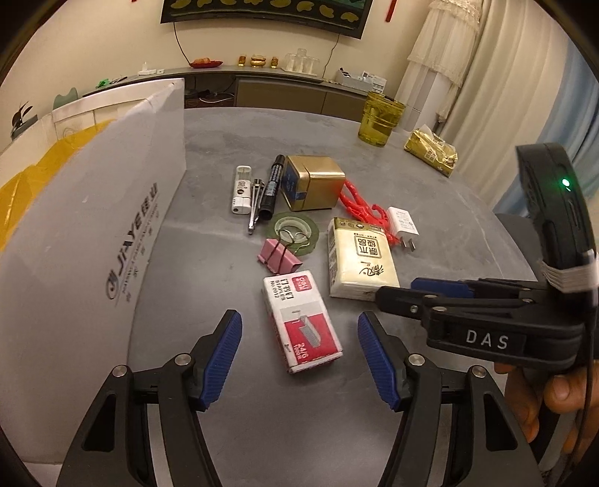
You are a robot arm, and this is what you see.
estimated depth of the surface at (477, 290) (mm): 141
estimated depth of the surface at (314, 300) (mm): 162
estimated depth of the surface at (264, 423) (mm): 115
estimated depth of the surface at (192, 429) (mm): 44
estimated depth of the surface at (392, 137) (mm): 529
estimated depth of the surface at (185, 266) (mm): 174
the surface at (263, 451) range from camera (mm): 102
